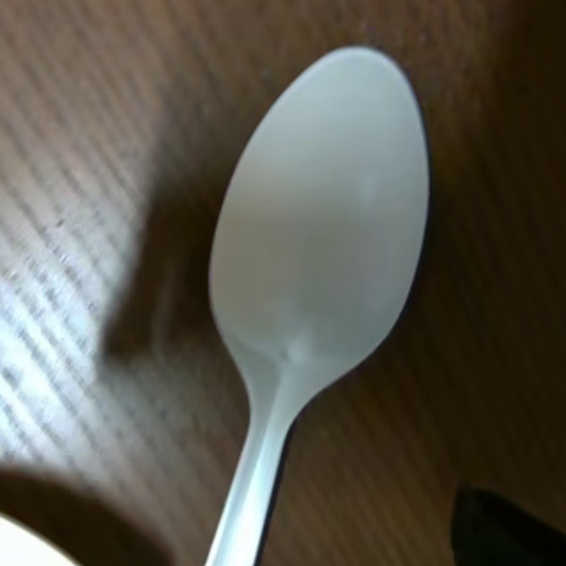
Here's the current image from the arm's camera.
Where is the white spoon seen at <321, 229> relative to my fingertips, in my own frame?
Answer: Right: 20 mm, up: 40 mm, forward: 33 mm.
